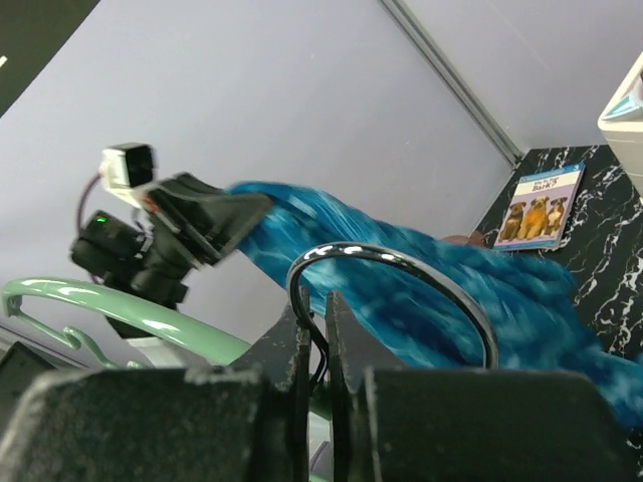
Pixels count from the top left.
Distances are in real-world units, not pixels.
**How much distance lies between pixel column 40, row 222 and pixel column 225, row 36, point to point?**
About 50.7 centimetres

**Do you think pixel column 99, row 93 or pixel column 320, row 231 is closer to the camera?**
Pixel column 320, row 231

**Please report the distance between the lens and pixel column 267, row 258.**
About 38.3 centimetres

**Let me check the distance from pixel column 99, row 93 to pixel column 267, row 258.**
About 58.2 centimetres

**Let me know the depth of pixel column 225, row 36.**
About 78.5 centimetres

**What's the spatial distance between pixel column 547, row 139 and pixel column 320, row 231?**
About 85.8 centimetres

